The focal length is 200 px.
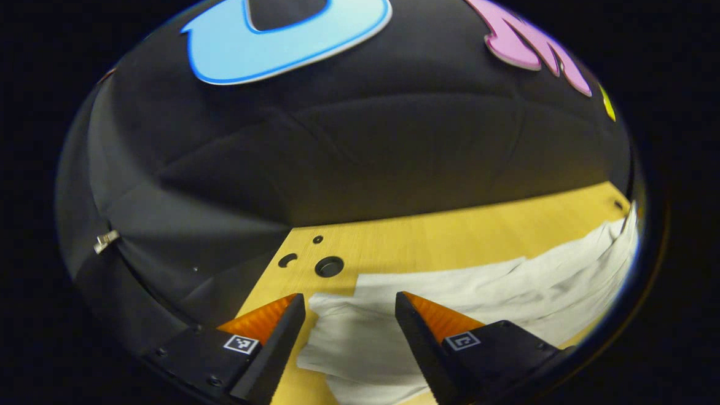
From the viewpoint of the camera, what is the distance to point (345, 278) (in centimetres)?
29.1

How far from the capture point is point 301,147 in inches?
10.75

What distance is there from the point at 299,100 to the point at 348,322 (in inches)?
13.05

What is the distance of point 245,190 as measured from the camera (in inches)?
13.35

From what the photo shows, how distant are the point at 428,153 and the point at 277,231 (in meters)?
0.394

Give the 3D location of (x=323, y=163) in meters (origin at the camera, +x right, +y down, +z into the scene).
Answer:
(-0.056, -0.070, 0.298)

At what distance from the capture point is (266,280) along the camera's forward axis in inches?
12.19

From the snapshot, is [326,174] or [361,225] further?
[361,225]

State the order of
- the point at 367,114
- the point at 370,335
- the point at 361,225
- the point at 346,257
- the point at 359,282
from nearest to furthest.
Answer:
the point at 370,335, the point at 367,114, the point at 359,282, the point at 346,257, the point at 361,225

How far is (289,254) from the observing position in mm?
376

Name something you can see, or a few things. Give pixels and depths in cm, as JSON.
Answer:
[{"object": "wooden table", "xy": [421, 235], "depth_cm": 34.7}]

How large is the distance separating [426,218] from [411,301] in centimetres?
28.7

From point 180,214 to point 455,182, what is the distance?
0.599 metres

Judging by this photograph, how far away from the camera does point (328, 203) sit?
1.229ft

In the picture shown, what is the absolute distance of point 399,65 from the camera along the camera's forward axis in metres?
0.175

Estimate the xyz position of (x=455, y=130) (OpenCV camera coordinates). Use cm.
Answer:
(13.5, -11.4, 23.5)

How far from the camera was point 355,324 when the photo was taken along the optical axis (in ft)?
0.666

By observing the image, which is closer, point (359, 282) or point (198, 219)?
point (359, 282)
